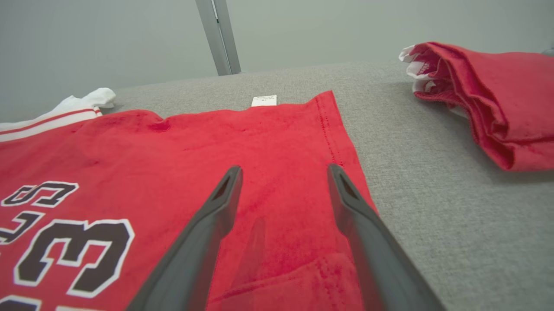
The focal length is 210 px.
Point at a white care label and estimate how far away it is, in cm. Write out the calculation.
Location: (262, 100)
Opposite edges: (252, 101), (276, 100)
Apparent size = sqrt((276 - 252)^2 + (101 - 100)^2) = 24 px
Actual size ≈ 2.7 cm
Distance = focal length * actual size / apparent size = 210 * 2.7 / 24 = 23.6 cm
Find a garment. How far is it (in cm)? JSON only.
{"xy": [110, 179], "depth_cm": 15.7}
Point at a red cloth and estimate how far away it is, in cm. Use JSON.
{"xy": [499, 84], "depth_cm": 14.0}
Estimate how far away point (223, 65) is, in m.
0.639
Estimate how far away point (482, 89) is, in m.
0.142
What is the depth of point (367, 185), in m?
0.141
